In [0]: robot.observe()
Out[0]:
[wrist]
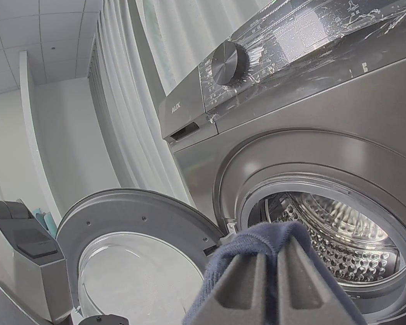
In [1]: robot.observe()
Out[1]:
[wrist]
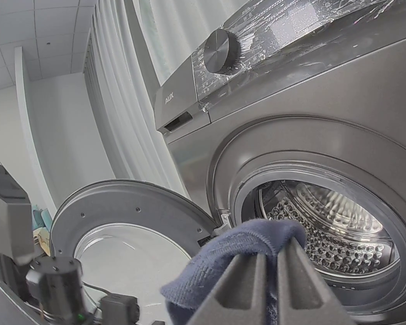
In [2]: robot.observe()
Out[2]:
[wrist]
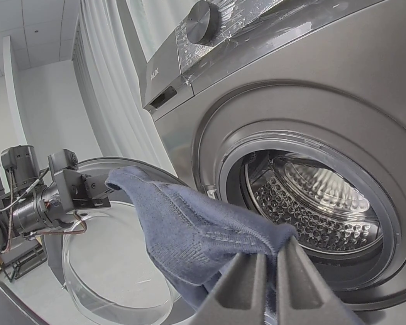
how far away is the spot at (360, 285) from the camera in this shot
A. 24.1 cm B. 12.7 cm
A
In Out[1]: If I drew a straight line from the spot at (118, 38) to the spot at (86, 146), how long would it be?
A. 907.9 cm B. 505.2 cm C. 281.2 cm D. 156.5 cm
C
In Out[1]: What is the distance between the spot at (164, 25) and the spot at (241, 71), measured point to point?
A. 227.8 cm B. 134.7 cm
B
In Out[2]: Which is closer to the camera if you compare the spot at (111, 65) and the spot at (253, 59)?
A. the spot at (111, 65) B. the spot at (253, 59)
B
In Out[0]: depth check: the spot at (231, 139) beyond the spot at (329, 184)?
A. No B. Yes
B
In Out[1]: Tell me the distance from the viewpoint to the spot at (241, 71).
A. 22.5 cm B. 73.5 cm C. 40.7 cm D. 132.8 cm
A
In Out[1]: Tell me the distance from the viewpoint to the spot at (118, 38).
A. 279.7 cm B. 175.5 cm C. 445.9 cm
B
